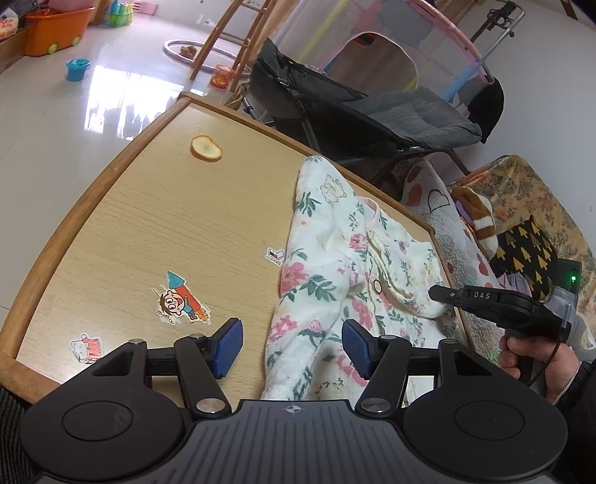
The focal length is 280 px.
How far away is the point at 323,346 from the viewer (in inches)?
7.30

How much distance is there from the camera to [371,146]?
0.80 metres

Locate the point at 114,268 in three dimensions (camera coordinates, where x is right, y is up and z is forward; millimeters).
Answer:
(-114, -7, 151)

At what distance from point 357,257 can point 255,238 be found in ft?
0.32

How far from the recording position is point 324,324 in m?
0.17

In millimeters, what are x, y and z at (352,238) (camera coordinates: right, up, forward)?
(59, 18, 275)

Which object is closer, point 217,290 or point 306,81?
point 217,290

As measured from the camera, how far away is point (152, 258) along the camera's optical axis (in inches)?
6.75

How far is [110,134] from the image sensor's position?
32.90 inches

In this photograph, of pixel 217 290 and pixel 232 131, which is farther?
pixel 232 131

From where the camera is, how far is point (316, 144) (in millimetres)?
759

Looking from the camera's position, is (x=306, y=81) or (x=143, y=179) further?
(x=306, y=81)

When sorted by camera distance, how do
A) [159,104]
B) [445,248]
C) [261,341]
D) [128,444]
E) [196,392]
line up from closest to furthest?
1. [128,444]
2. [196,392]
3. [261,341]
4. [445,248]
5. [159,104]

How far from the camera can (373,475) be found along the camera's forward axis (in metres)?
0.04

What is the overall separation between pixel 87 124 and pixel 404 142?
1.20 m

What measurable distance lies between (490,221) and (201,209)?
4.117ft

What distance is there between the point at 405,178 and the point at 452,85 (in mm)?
582

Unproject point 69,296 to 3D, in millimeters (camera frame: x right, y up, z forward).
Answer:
(-131, -24, 123)

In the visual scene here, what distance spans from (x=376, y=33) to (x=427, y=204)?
859 mm

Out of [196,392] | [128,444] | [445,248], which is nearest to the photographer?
[128,444]

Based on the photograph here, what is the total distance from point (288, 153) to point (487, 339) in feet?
2.79

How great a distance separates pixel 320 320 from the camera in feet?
0.56

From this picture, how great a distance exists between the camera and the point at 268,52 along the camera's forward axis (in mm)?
886
